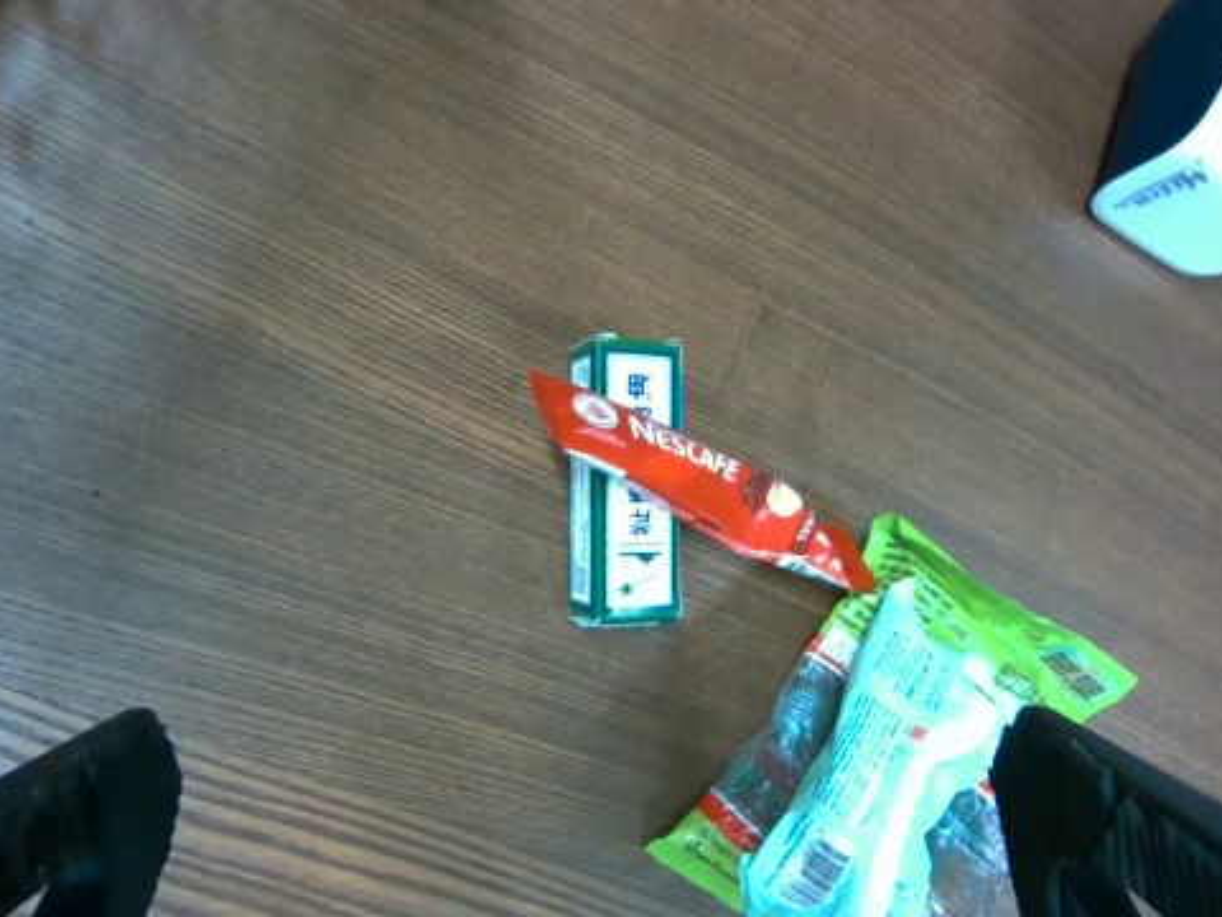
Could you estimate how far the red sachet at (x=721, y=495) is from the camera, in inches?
It's roughly 11.1 in from the lens.
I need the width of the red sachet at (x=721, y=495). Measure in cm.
About 2.5 cm.
